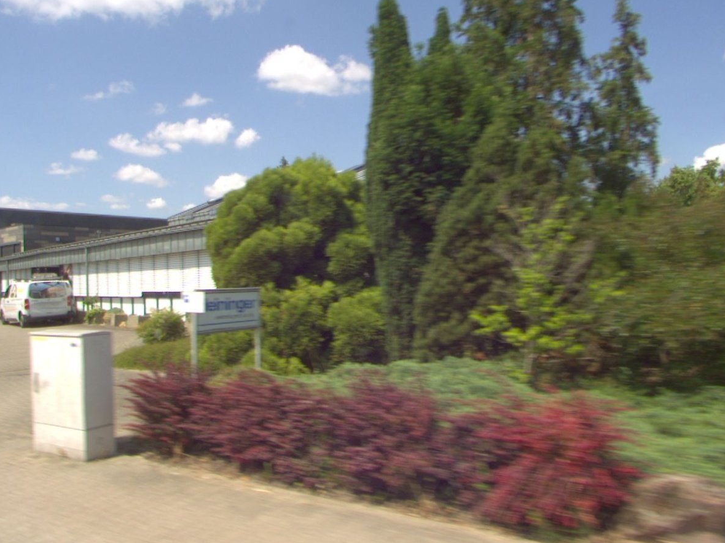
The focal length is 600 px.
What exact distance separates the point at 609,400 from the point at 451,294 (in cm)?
210

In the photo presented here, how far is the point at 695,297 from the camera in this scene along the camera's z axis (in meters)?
5.83

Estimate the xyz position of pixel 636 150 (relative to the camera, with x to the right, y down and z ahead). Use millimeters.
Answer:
(5182, -2192, 11689)

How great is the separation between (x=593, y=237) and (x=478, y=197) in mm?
1422

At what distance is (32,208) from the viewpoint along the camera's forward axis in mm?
56756

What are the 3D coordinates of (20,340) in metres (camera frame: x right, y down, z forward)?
(-10.84, 2.09, 18.72)

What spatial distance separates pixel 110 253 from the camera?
23.9 metres

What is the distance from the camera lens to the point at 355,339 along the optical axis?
30.9 feet

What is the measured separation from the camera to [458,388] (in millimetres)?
5680

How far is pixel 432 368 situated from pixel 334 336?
4.46m

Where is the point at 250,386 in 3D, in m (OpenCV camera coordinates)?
(-0.97, 0.96, 5.14)

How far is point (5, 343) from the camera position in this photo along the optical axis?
17.5 m

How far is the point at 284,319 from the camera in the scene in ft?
30.3

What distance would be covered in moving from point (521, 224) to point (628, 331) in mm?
1516

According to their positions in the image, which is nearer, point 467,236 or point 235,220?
point 467,236

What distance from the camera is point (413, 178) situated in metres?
8.02

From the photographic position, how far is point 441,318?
8419mm

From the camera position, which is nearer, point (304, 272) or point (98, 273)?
point (304, 272)

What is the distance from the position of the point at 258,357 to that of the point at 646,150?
8504 millimetres

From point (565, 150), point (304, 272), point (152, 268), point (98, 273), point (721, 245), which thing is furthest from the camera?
point (98, 273)

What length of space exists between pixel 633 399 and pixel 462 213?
263cm

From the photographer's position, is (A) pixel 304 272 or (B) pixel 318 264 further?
(A) pixel 304 272

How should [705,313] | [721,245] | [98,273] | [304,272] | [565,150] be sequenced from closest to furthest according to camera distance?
[705,313] → [721,245] → [565,150] → [304,272] → [98,273]
